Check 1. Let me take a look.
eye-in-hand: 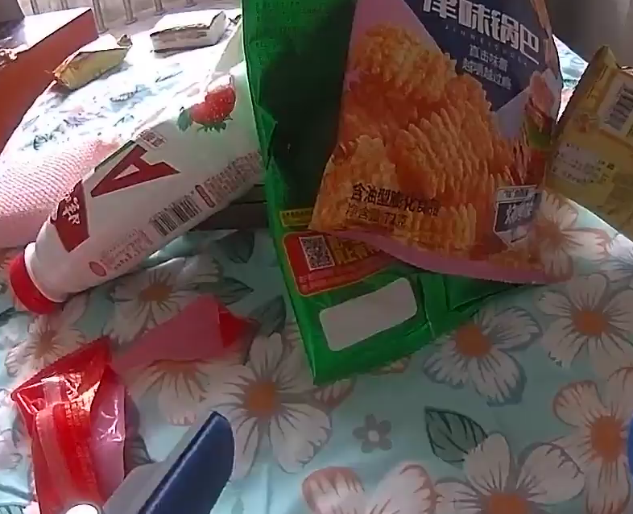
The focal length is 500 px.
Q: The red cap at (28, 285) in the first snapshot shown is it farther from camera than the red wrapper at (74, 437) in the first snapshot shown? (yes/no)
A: Yes
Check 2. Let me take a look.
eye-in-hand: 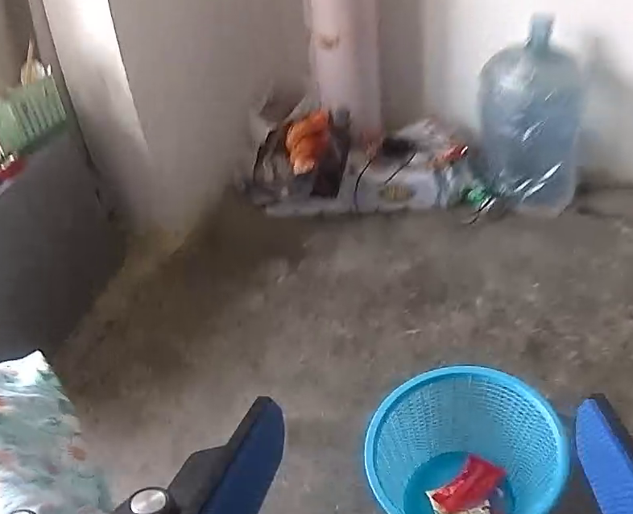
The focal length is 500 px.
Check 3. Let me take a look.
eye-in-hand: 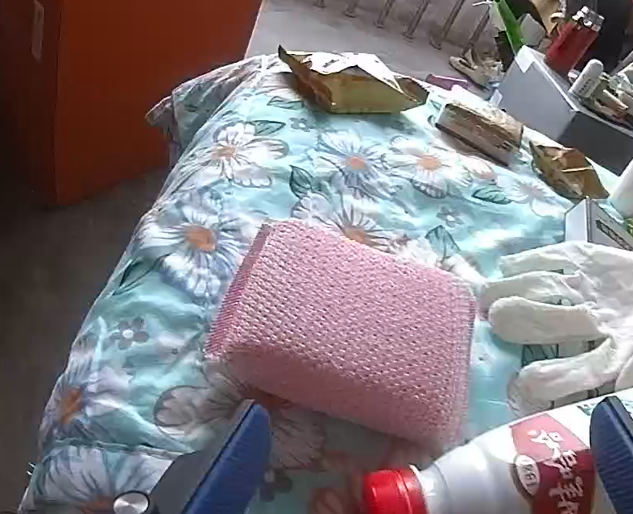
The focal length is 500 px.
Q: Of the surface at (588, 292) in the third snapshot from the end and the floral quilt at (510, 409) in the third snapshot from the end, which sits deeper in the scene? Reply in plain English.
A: As for the surface at (588, 292) in the third snapshot from the end and the floral quilt at (510, 409) in the third snapshot from the end, the farther away is the surface at (588, 292) in the third snapshot from the end.
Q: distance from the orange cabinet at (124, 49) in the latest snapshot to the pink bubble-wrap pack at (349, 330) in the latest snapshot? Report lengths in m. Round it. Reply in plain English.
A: From the orange cabinet at (124, 49) in the latest snapshot to the pink bubble-wrap pack at (349, 330) in the latest snapshot it is 0.74 meters.
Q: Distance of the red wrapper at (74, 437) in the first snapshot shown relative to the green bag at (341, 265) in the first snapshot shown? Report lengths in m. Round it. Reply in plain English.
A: In the real scene, the green bag at (341, 265) in the first snapshot shown and the red wrapper at (74, 437) in the first snapshot shown are separated by 0.15 meters, point to point.
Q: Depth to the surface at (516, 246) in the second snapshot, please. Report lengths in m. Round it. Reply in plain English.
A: The image puts the surface at (516, 246) in the second snapshot at a depth of 1.09 meters.
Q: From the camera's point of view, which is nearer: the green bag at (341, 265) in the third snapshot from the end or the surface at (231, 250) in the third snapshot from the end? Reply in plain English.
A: The green bag at (341, 265) in the third snapshot from the end and the surface at (231, 250) in the third snapshot from the end differ in depth, and the closer of them is the green bag at (341, 265) in the third snapshot from the end.
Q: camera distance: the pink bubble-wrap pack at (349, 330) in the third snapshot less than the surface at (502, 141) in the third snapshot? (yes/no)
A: Yes
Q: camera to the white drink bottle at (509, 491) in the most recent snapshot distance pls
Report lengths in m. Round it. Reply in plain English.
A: The depth of the white drink bottle at (509, 491) in the most recent snapshot is 0.14 meters.
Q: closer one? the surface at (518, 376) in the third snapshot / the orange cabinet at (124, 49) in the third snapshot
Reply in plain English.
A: Weighing the surface at (518, 376) in the third snapshot against the orange cabinet at (124, 49) in the third snapshot for camera distance, the nearer is the surface at (518, 376) in the third snapshot.
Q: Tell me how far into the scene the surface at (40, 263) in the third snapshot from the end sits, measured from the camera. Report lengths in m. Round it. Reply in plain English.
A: Along the camera's viewing axis, the surface at (40, 263) in the third snapshot from the end is 0.26 meters out.
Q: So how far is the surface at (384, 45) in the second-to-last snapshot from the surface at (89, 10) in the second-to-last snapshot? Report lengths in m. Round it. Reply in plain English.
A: From the surface at (384, 45) in the second-to-last snapshot to the surface at (89, 10) in the second-to-last snapshot it is 0.82 meters.
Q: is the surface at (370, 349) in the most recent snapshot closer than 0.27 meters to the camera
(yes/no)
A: Yes
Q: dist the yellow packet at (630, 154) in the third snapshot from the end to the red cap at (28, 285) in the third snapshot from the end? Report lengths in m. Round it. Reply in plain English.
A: The straight-line distance between the yellow packet at (630, 154) in the third snapshot from the end and the red cap at (28, 285) in the third snapshot from the end is 0.35 meters.
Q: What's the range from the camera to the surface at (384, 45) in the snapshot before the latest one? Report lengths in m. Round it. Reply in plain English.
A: Relative to the camera, the surface at (384, 45) in the snapshot before the latest one sits at a depth of 1.33 meters.
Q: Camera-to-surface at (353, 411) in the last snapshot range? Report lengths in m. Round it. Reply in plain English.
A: The image puts the surface at (353, 411) in the last snapshot at a depth of 0.18 meters.
